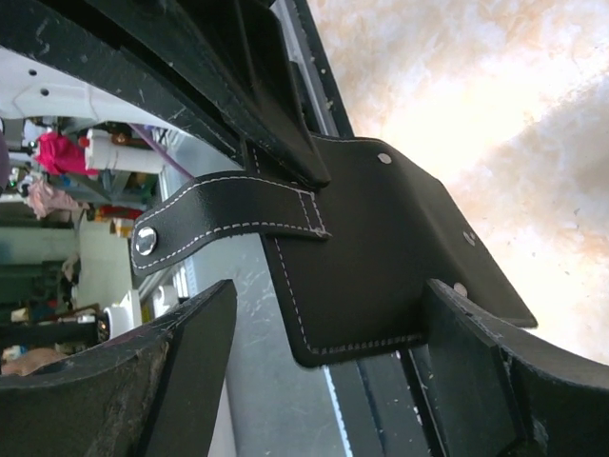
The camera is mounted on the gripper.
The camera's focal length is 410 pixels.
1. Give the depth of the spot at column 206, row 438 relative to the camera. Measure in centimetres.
10.9 centimetres
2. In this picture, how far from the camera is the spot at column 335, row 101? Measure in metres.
0.525 metres
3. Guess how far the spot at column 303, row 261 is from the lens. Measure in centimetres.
12.9 centimetres
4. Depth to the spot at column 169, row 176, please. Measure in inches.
39.7 inches
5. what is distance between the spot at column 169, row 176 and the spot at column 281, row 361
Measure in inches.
23.3 inches
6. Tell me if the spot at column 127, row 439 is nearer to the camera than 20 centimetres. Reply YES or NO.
YES
